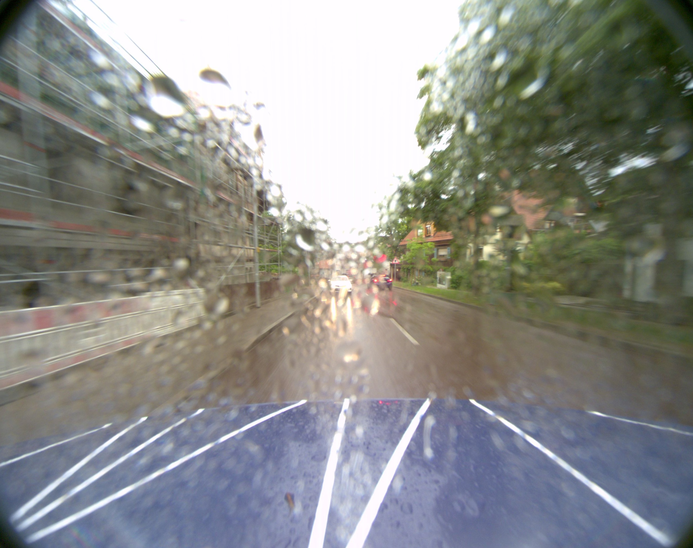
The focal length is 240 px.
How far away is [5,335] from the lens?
291 centimetres

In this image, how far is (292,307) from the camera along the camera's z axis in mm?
11612

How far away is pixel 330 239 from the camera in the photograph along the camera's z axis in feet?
121

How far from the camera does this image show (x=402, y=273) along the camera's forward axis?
3581cm

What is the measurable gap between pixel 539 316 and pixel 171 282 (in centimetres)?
1362

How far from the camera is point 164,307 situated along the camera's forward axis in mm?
5514

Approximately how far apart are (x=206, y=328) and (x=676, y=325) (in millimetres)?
10876

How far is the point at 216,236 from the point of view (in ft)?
40.3

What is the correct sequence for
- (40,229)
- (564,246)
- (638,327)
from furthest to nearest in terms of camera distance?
(564,246), (638,327), (40,229)

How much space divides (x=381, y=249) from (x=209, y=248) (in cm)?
2938

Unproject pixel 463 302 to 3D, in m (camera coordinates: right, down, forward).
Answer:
(5.23, 1.18, 11.02)

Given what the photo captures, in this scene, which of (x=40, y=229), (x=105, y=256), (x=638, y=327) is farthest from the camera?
(x=105, y=256)

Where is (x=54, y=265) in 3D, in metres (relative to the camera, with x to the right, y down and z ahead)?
(-9.09, -0.34, 7.55)

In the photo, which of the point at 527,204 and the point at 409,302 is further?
the point at 527,204

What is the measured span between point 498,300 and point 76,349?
1289cm

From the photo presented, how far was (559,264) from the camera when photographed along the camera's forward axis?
1657 cm

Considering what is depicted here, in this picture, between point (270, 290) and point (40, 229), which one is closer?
point (40, 229)

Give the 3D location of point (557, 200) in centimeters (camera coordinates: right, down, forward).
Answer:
(837, -303, 973)

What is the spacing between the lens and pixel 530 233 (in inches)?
999

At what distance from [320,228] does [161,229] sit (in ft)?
86.4

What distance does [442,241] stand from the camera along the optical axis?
26.6 m

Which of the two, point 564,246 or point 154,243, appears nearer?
point 154,243

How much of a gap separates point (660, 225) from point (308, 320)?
9362mm
